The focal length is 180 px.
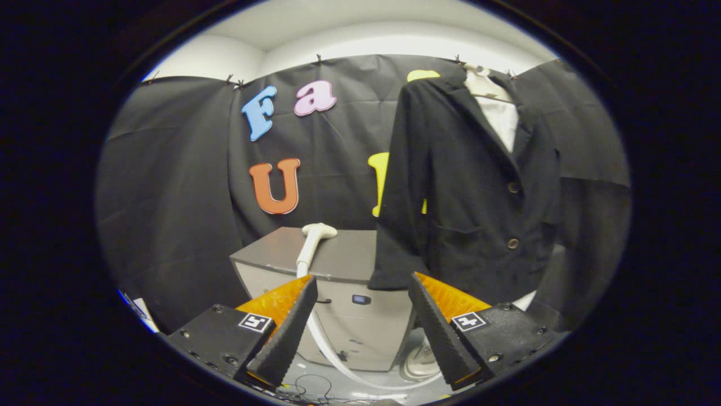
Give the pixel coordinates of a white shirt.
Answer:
[501,121]

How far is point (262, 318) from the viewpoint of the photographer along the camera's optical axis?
0.213 feet

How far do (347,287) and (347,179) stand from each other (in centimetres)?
53.7

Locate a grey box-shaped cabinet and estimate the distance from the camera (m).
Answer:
(338,282), 0.347 m

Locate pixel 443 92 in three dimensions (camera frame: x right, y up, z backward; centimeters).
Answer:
(16.4, 27.4, -28.2)

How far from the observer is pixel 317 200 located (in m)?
0.80

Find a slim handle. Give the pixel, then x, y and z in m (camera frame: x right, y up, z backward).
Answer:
(311, 246), at (-0.143, -0.123, -0.453)

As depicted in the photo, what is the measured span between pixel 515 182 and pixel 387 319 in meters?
0.45

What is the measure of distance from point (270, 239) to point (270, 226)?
0.33 metres

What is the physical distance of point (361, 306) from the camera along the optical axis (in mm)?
356

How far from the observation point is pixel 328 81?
66.9cm

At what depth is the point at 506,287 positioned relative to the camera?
275 mm

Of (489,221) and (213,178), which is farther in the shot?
(213,178)

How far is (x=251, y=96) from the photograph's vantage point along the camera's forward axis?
0.68 meters

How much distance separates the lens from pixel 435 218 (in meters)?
0.32

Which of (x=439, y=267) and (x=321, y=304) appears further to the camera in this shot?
(x=321, y=304)

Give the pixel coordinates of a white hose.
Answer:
(326, 351)

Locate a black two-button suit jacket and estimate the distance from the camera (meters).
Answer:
(472, 191), 0.281 meters

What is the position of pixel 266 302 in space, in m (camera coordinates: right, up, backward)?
(-0.064, -0.073, -0.088)

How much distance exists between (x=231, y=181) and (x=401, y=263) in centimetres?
93.6

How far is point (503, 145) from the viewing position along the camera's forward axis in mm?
243

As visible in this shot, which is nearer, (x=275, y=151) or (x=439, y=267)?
(x=439, y=267)
